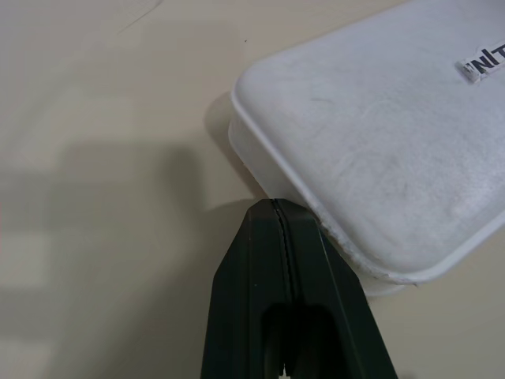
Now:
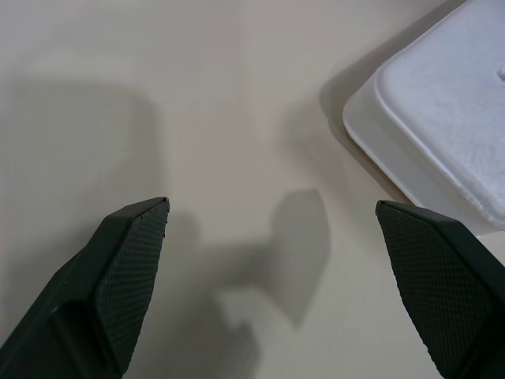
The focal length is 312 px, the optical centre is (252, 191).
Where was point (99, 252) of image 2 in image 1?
on the gripper
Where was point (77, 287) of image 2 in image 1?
on the gripper
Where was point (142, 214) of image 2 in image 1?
on the gripper
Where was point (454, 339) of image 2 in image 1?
on the gripper
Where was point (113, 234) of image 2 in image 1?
on the gripper
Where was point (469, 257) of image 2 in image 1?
on the gripper
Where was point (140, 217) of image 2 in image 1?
on the gripper
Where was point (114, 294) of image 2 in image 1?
on the gripper
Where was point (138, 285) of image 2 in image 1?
on the gripper
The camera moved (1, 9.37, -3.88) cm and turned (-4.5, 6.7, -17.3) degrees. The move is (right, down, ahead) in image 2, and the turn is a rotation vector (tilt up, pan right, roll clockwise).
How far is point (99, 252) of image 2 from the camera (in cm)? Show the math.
Same point in image 1: it moves with the camera, so can't triangulate
Estimated depth ≈ 6.5 cm
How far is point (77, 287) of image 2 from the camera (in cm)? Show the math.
Same point in image 1: it moves with the camera, so can't triangulate
Estimated depth ≈ 5.8 cm
